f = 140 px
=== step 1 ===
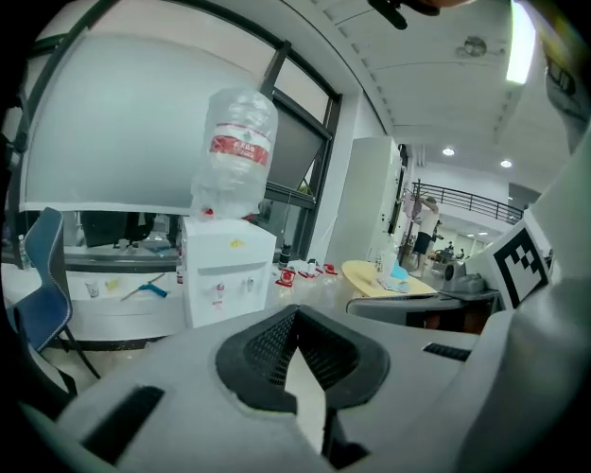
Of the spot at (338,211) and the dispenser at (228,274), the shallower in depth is the dispenser at (228,274).
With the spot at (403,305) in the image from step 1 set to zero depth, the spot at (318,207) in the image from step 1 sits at 148 cm.
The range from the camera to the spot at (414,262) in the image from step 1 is 239 cm.
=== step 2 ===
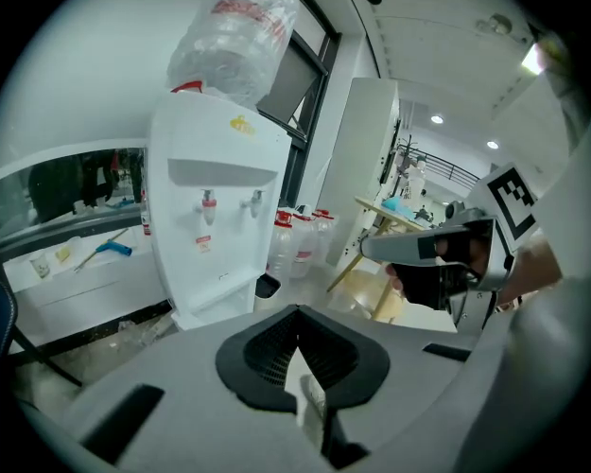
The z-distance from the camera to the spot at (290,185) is 147 cm.
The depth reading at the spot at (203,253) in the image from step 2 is 29 cm.
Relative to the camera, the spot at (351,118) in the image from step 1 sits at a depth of 128 cm.
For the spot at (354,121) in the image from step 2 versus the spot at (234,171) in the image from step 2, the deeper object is the spot at (354,121) in the image from step 2.
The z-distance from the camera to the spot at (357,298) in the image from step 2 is 65 cm.
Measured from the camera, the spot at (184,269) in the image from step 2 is 26 cm away.
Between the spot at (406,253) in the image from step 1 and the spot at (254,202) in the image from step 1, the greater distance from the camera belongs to the spot at (406,253) in the image from step 1.
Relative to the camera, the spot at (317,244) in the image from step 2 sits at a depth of 122 cm.
